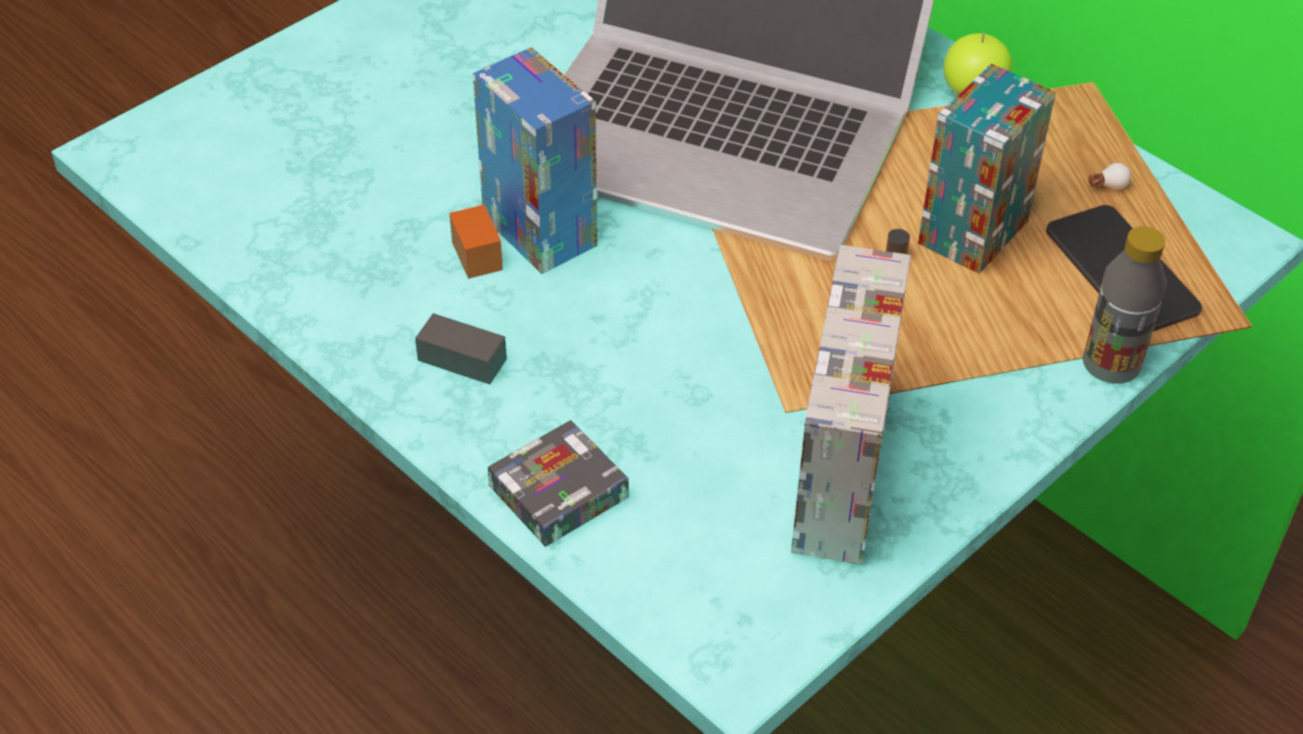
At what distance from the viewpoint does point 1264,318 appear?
7.043 feet

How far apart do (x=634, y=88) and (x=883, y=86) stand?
0.245 metres

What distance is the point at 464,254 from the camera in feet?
5.479

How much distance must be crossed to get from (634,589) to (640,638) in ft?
0.152

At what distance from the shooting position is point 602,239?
172.5 centimetres

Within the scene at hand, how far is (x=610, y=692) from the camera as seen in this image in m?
2.414

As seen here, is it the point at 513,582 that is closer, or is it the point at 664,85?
the point at 664,85

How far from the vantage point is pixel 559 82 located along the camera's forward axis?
5.281 ft

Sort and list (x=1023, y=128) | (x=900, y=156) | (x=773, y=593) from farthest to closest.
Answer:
(x=900, y=156), (x=1023, y=128), (x=773, y=593)

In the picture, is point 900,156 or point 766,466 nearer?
point 766,466

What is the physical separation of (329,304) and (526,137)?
9.44 inches

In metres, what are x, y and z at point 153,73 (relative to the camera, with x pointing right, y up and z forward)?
(-0.867, 0.511, 3.263)

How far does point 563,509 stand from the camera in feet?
4.841

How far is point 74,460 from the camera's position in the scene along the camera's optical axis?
8.750 feet

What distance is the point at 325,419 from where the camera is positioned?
2.725 meters

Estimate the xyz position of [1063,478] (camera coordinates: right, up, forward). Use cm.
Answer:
(56.4, -15.2, 256.9)

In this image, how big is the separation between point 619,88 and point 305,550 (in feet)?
3.247
